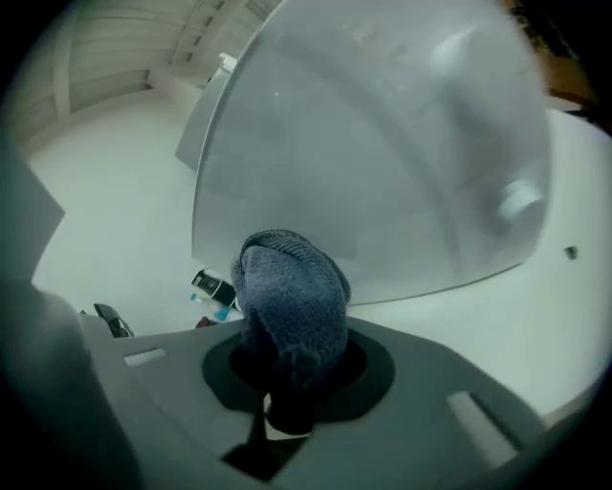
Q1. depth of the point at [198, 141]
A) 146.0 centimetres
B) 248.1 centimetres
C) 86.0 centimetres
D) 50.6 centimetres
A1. D

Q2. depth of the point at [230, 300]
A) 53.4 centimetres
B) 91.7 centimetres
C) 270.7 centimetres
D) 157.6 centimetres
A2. A

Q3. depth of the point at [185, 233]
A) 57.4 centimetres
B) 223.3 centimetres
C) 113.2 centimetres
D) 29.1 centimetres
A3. A

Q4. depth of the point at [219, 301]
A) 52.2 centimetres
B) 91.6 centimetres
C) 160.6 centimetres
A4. A

